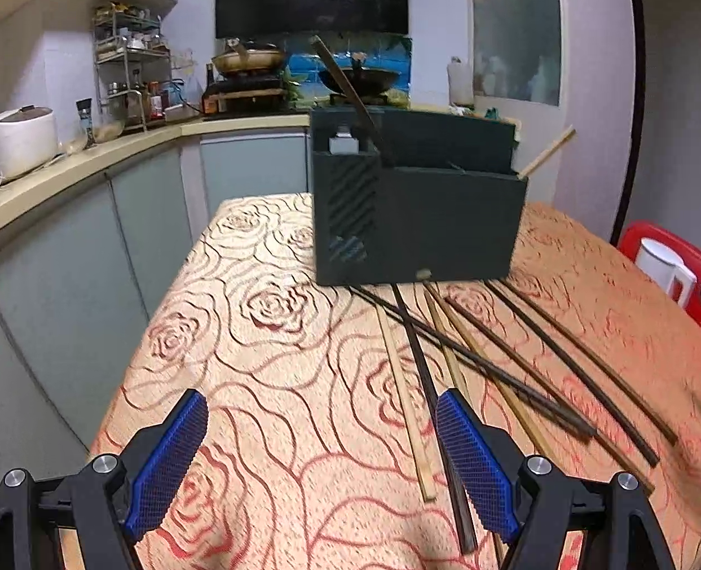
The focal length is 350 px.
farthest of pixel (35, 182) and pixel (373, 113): pixel (35, 182)
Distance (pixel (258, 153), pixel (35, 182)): 74.1 centimetres
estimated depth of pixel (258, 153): 108.1 centimetres
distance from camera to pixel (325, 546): 13.2 centimetres
